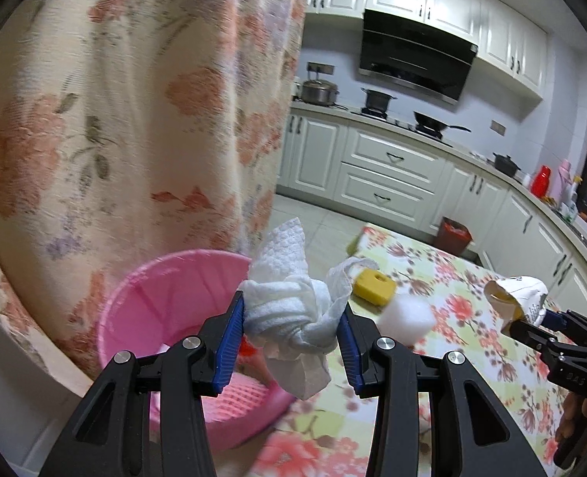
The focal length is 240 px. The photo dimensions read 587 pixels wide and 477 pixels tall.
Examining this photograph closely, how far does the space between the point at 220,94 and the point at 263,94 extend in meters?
0.177

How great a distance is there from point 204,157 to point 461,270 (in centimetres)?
59.9

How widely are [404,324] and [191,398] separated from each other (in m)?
0.285

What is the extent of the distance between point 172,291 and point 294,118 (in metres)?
1.628

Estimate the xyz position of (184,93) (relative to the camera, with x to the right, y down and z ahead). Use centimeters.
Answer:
(-13.3, -17.7, 23.1)

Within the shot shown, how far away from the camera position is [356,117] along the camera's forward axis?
1452 mm

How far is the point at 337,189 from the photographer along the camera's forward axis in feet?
5.852

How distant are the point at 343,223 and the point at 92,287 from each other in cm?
170.9

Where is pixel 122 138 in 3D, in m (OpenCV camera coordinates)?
(-0.189, -0.111, 0.198)

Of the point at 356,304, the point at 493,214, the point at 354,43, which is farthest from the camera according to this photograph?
the point at 354,43

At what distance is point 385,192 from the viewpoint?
1.653 m

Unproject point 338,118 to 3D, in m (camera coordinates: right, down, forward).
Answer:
(0.314, -0.835, 1.509)

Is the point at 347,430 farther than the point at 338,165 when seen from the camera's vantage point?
No

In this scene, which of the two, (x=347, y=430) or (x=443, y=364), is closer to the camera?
(x=443, y=364)

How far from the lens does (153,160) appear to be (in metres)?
0.256

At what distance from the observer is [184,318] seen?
353 millimetres

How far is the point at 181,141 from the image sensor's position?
0.267 metres

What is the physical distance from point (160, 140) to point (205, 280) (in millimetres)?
204

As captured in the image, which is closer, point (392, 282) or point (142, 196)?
point (142, 196)

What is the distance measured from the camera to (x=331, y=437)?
19.7cm

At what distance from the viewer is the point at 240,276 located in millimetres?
324

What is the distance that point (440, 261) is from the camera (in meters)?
0.502

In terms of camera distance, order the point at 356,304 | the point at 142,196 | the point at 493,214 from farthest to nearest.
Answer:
the point at 493,214, the point at 356,304, the point at 142,196
